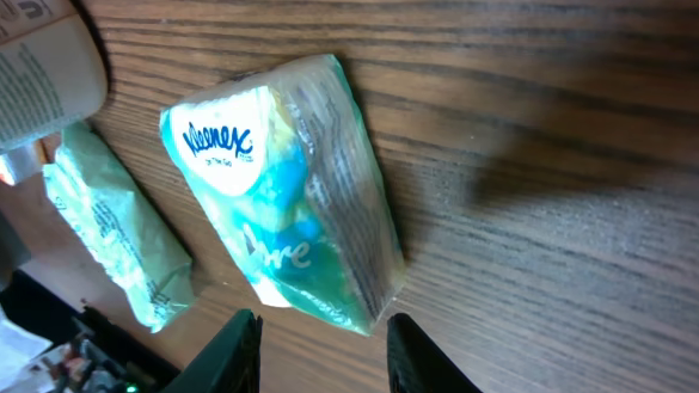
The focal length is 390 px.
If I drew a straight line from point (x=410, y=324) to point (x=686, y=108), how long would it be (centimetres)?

6.5 centimeters

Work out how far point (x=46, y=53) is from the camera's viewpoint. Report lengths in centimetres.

12.9 centimeters

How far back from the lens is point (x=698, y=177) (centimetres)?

7.4 centimeters

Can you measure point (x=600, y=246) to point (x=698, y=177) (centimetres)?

2.4 centimeters

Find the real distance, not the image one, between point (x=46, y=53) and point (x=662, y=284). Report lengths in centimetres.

19.3 centimeters

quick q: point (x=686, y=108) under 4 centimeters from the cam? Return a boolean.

false

